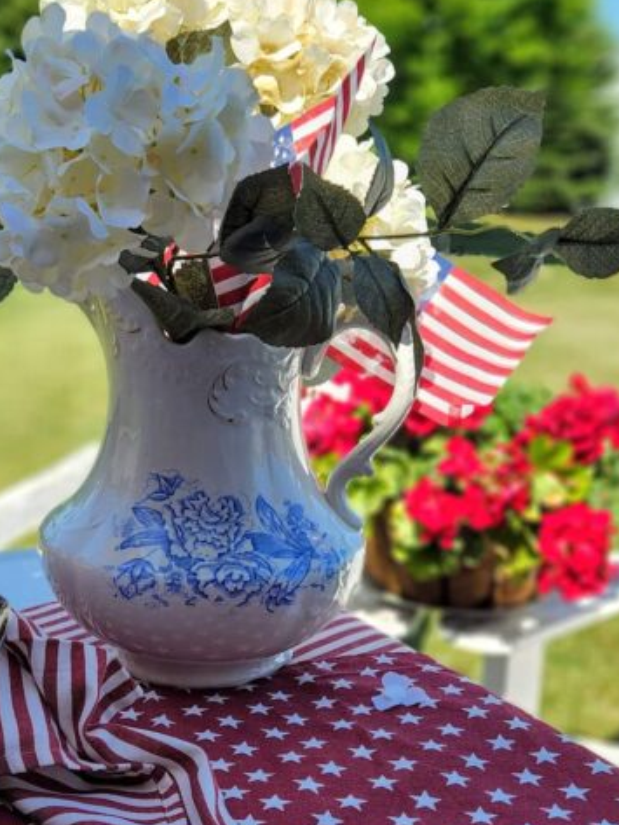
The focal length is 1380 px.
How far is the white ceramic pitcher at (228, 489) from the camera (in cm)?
95.0
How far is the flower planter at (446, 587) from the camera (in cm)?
214.5
